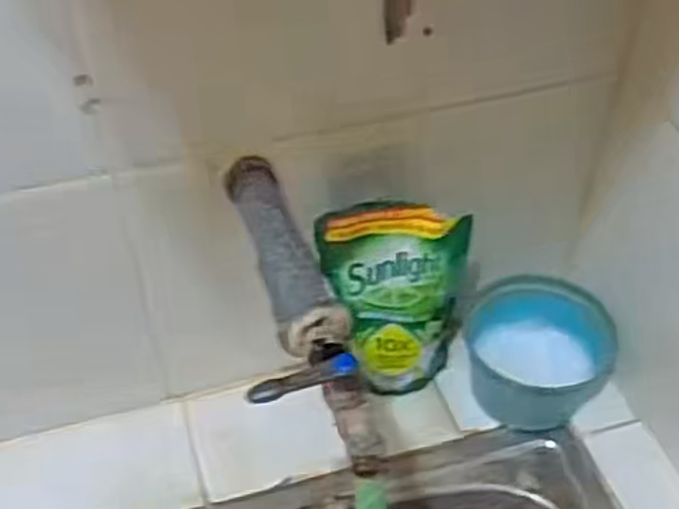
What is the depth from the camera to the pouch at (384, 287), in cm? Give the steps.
Opposite edges: (393, 202), (393, 396)
Physical span parallel to the image plane ≈ 14.0 cm
Span in the image = 396 - 202 = 194 px
Focal length ≈ 880 px
Distance from the camera = focal length × physical span / span in the image = 880 × 14.0 / 194 = 63.5 cm
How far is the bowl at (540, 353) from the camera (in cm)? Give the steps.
Opposite edges: (540, 275), (540, 432)
Physical span parallel to the image plane ≈ 12.4 cm
Span in the image = 432 - 275 = 157 px
Distance from the camera = focal length × physical span / span in the image = 880 × 12.4 / 157 = 69.5 cm
